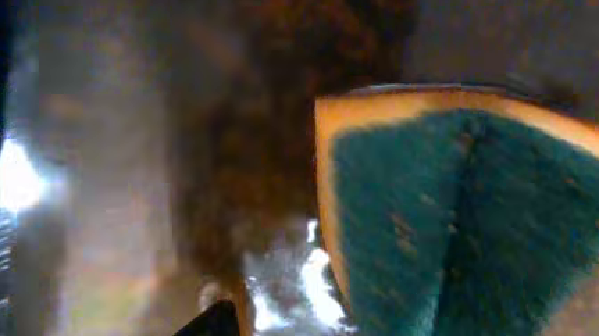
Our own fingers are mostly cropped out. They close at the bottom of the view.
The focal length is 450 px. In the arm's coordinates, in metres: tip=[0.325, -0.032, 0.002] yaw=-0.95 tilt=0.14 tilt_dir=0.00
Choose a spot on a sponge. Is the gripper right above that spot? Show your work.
Sponge: pixel (478, 188)
Going straight down, the gripper lands at: (347, 301)
Error right in the image ≈ 0.021 m
Error up in the image ≈ 0.035 m
Image right, in the arm's axes = (cos(yaw), sin(yaw)) = (cos(-0.95), sin(-0.95)) = (0.582, -0.813)
Image up, in the arm's axes = (-sin(yaw), cos(yaw)) = (0.813, 0.582)
Move = error right × image right + error up × image up = 0.021 × (0.582, -0.813) + 0.035 × (0.813, 0.582) = (0.041, 0.003) m
Target = tip + move = (0.325, -0.032) + (0.041, 0.003) = (0.366, -0.029) m
Length of the move = √(0.041² + 0.003²) = 0.041 m
Lined up (within 0.02 m)? 0.041 ≥ 0.02, so no
